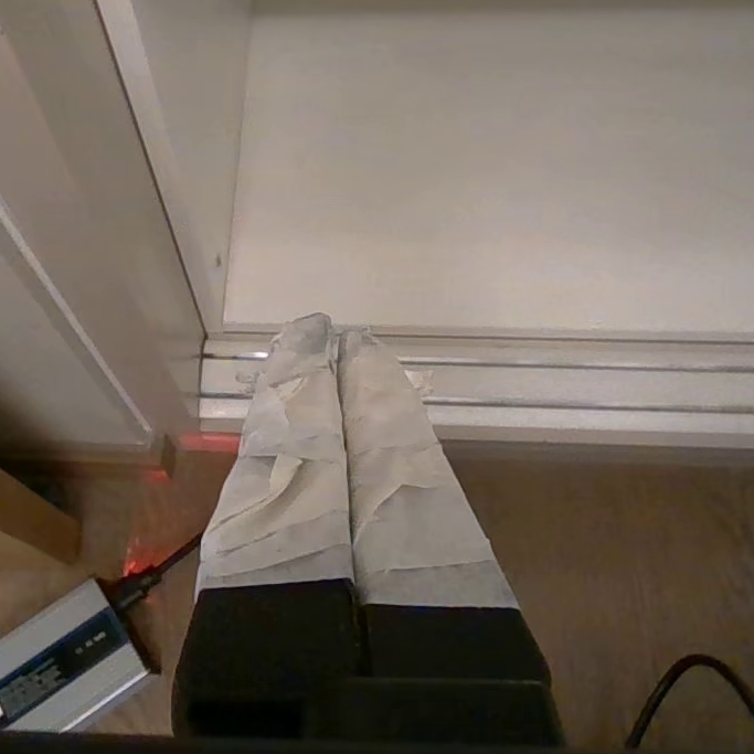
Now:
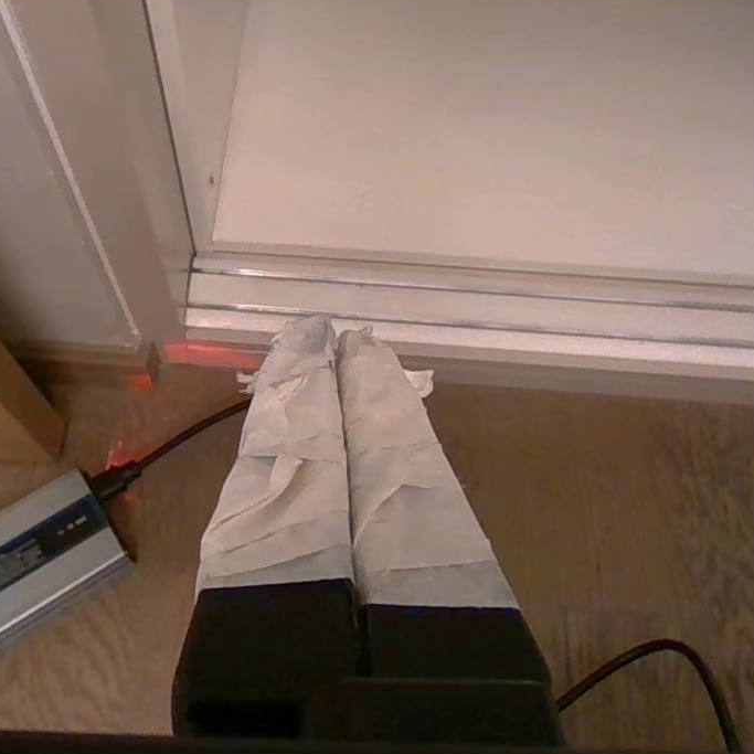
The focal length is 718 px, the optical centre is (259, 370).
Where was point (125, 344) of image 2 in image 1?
[137, 442]
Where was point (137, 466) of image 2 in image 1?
[156, 571]
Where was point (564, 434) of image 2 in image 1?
[609, 512]
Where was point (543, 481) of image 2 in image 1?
[589, 566]
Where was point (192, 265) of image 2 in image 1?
[203, 350]
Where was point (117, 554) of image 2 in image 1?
[139, 673]
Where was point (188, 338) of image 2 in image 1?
[203, 429]
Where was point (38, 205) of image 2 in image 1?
[33, 334]
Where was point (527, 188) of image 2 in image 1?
[555, 246]
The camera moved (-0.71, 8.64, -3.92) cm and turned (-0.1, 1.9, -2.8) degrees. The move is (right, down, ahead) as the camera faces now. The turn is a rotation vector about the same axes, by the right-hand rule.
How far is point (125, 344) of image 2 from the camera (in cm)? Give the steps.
In image 1: (137, 442)
Lens distortion: small
Corrected for the turn = (137, 442) rotated by (0.1, -1.9, 2.8) degrees = (109, 435)
Shift in y = 435 - 344 = 91 px
Pixels from centre = 435 - 370 = 65 px
Depth = (focal length * move down - pixels from centre * move ahead) / shift = (718 * 8.64 - 65 * (-3.92)) / 91 = (6203.52 - (-254.8)) / 91 = 6458.32 / 91 = 71.0 cm
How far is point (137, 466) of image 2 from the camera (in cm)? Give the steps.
In image 1: (156, 571)
Lens distortion: small
Corrected for the turn = (156, 571) rotated by (0.1, -1.9, 2.8) degrees = (122, 565)
Shift in y = 565 - 466 = 99 px
Pixels from centre = 565 - 370 = 195 px
Depth = (focal length * move down - pixels from centre * move ahead) / shift = (718 * 8.64 - 195 * (-3.92)) / 99 = (6203.52 - (-764.4)) / 99 = 6967.92 / 99 = 70.4 cm
